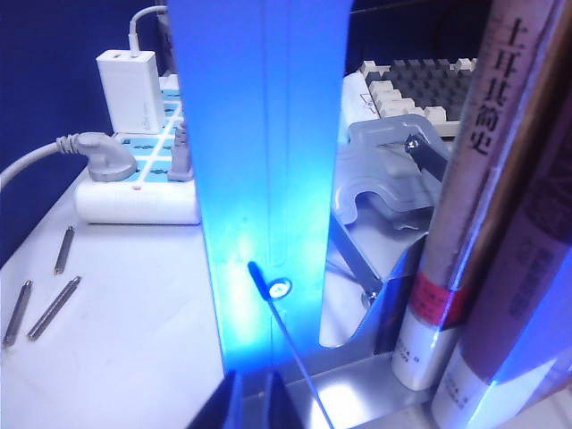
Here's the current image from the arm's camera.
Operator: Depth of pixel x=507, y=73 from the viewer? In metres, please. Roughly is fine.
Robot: Estimated at 0.10 m.
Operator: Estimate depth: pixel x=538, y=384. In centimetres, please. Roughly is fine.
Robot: I'd estimate 18 cm.
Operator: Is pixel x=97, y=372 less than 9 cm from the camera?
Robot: no
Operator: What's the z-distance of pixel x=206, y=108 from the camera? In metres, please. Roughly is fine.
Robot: Its depth is about 0.10 m.
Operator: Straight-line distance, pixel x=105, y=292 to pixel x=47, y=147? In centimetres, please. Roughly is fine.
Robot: 11 cm
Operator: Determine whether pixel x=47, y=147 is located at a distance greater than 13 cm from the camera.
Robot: yes
